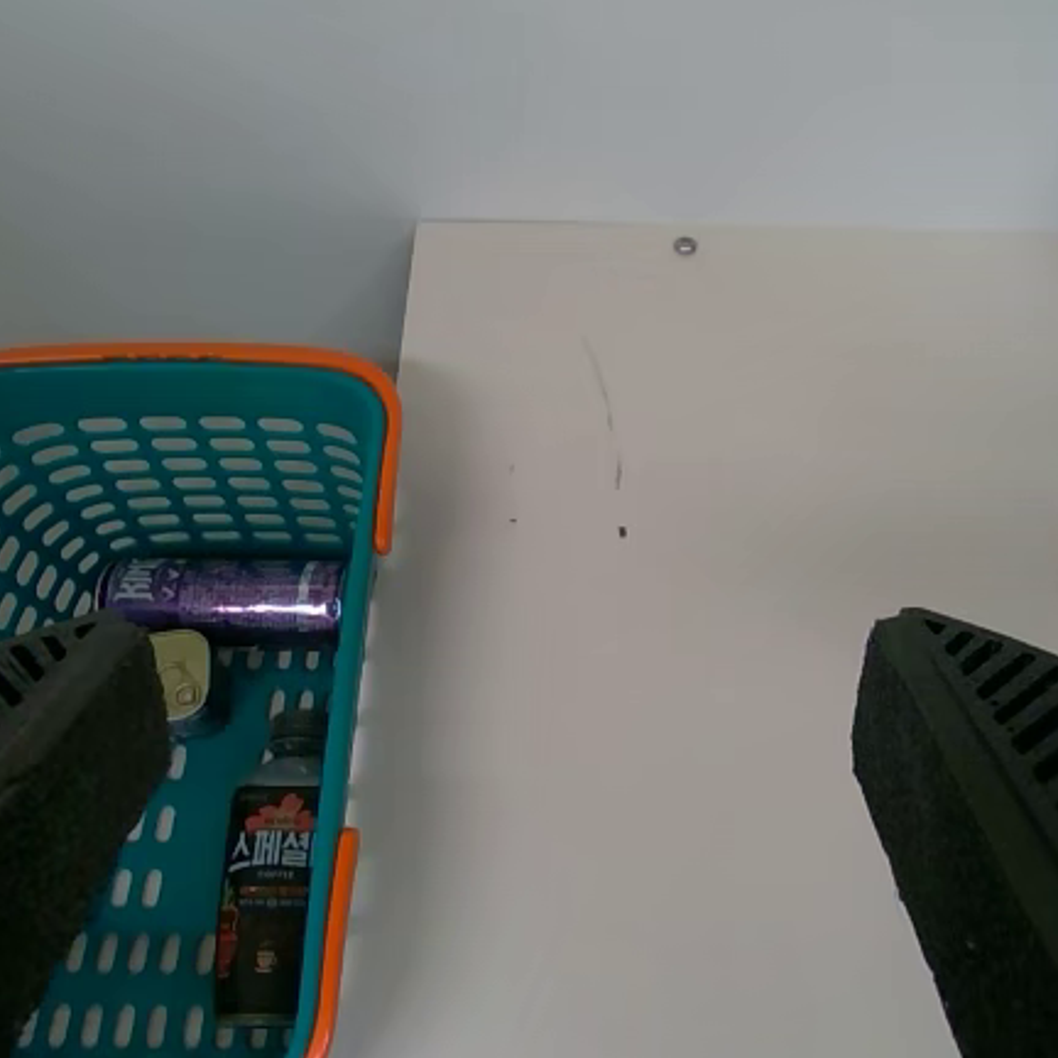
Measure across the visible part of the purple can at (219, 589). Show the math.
Physical size ≈ 4.8 cm
Opposite edges: (219, 562), (219, 640)
Size in the image = 640 - 562 = 78 px
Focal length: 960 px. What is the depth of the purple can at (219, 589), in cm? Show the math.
Distance = focal length * physical size / size in the image = 960 * 4.8 / 78 = 59.1 cm
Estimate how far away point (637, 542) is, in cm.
49.9
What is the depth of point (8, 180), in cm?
57.2
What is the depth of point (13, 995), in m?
0.084
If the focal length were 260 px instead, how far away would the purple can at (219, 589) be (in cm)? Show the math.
Distance = focal length * physical size / size in the image = 260 * 4.8 / 78 = 16.0 cm
